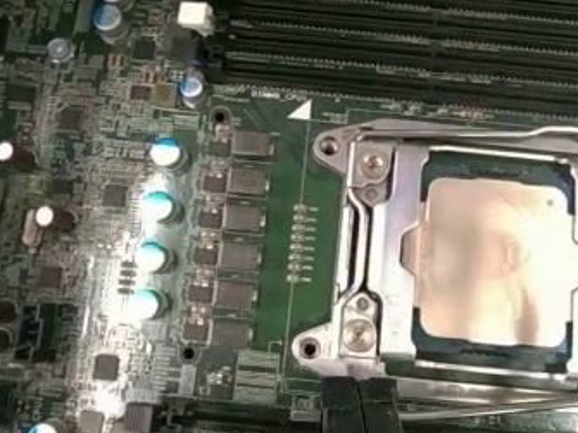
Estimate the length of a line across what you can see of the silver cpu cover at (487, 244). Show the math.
Real size ≈ 7.4 cm
Opposite edges: (482, 402), (491, 132)
Apparent size = √((491 - 482)² + (402 - 132)²) = 270 px
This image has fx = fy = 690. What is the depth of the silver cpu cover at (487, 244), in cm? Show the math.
Distance = focal length · real size / apparent size = 690 · 7.4 / 270 = 18.9 cm
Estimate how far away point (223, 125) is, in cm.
19.7
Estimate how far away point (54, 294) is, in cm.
18.6
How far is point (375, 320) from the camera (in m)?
0.182
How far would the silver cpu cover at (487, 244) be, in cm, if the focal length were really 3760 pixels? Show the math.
Distance = focal length · real size / apparent size = 3760 · 7.4 / 270 = 103.1 cm
